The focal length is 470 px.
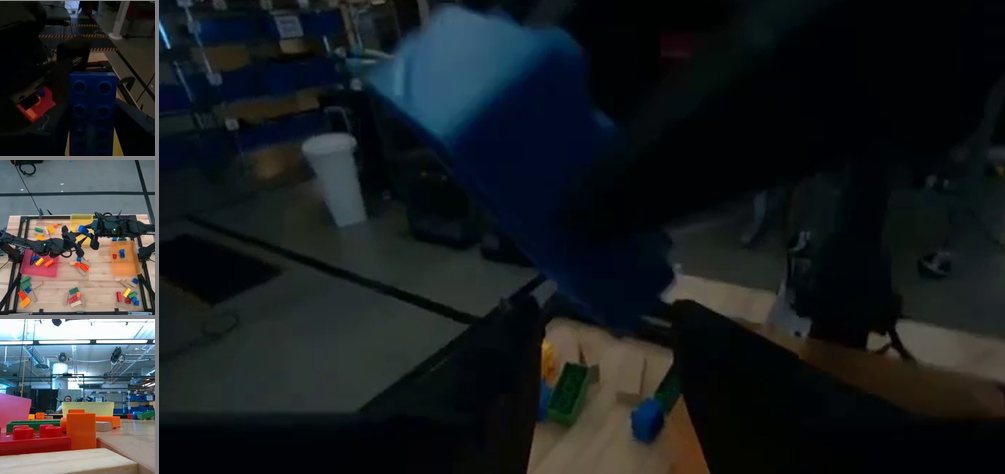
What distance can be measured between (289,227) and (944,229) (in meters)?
4.383

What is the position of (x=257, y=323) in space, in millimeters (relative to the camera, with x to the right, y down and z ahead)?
(-1653, 444, 2313)

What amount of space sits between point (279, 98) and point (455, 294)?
259.5 centimetres

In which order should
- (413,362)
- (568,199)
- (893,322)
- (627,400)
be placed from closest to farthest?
(568,199)
(893,322)
(627,400)
(413,362)

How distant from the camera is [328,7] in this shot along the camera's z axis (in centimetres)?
375.4

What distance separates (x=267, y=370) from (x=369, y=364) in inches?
17.98

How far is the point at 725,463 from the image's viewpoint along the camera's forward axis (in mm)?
81

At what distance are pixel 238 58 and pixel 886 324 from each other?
4.527 m

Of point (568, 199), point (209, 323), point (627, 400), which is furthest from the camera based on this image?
point (209, 323)

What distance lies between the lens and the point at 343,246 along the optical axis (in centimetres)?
312.6

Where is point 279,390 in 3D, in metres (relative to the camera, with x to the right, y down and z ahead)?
(-1.237, 0.627, 1.854)

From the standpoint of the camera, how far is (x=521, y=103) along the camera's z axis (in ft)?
0.200

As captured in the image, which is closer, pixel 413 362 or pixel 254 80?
pixel 413 362

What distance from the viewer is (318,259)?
296.7cm

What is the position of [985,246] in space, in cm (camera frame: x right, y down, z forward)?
(215.3, 5.1, 251.2)

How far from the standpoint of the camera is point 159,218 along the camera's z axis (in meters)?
3.428

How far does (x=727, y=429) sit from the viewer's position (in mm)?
80

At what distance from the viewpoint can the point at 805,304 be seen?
0.504 m

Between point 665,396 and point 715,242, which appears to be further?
point 715,242

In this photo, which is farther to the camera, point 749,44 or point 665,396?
point 665,396

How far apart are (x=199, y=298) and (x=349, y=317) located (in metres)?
1.071

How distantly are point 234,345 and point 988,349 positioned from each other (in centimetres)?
269.8

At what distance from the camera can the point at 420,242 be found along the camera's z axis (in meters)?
3.130
